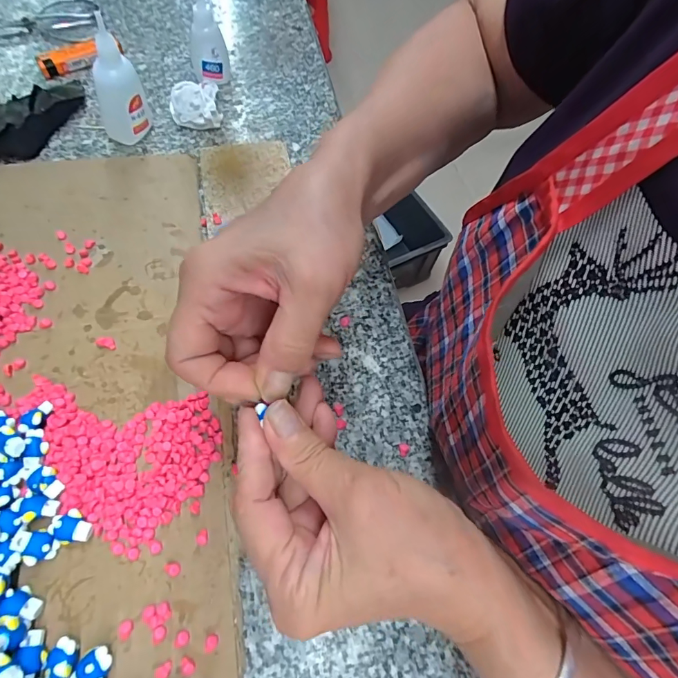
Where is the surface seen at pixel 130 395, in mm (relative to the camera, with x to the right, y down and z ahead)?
(-135, 37, 252)

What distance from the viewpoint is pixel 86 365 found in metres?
0.257

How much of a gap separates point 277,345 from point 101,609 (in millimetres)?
170

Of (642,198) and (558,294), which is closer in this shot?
(642,198)

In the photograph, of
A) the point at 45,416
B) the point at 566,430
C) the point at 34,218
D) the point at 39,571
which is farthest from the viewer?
the point at 34,218

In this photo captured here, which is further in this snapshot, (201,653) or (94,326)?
(94,326)

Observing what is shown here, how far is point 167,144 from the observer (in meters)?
0.362

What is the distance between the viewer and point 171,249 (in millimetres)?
308

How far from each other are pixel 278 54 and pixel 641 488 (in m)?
0.493

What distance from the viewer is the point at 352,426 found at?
263mm

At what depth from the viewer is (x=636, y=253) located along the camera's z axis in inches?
6.50

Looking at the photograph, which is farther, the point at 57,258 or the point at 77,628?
the point at 57,258

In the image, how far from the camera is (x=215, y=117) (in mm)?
374

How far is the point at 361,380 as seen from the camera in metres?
0.279

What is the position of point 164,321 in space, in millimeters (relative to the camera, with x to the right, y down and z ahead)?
(-124, -12, 280)

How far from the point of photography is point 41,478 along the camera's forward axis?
0.213 metres

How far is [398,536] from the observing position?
14.9cm

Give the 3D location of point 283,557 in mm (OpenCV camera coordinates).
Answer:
(-22, 85, 154)

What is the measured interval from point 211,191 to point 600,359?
284mm

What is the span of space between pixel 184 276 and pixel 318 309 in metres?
0.060

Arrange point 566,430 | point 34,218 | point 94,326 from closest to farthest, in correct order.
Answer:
point 566,430 < point 94,326 < point 34,218

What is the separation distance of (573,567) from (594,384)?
0.235ft

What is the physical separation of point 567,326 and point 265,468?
0.147 meters
